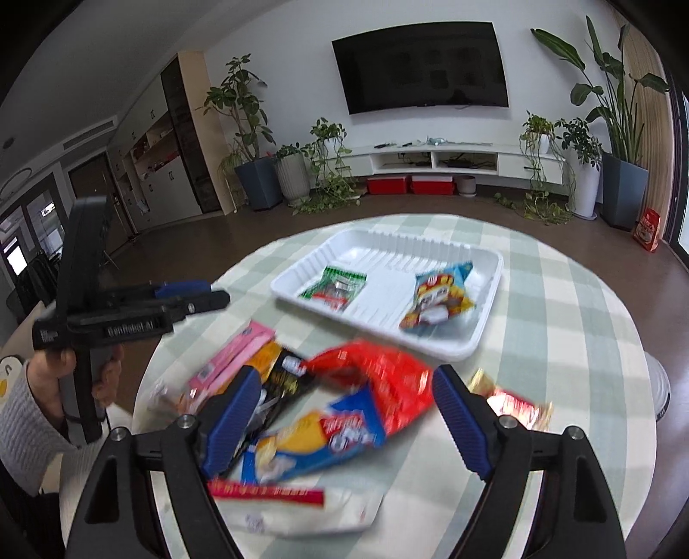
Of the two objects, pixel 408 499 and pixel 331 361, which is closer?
pixel 408 499

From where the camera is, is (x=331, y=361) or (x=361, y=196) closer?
(x=331, y=361)

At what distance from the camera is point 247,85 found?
2.00 m

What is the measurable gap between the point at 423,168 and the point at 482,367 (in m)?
2.01

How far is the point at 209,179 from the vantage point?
2655mm

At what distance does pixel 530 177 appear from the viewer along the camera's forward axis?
4.559 ft

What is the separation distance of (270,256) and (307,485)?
43.1 centimetres

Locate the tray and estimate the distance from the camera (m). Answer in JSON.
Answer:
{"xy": [384, 290], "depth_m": 0.355}

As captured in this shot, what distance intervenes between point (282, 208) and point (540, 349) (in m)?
2.57

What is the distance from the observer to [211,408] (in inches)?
3.06

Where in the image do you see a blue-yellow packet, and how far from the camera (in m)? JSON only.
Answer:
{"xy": [310, 438], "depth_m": 0.172}

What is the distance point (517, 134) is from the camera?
1453 millimetres

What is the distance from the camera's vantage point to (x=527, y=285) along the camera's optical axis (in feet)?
0.99

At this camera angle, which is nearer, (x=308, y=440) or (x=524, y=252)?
(x=308, y=440)

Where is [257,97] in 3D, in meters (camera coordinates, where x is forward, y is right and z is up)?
(2.071, -0.926, 2.121)

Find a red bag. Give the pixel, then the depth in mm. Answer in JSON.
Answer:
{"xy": [379, 374], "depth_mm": 198}

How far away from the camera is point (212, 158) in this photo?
8.247 feet

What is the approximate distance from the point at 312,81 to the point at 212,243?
1793 mm

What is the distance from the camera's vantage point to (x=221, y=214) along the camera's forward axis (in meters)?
2.98

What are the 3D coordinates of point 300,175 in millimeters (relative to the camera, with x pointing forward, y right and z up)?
(2234, -419, 1140)
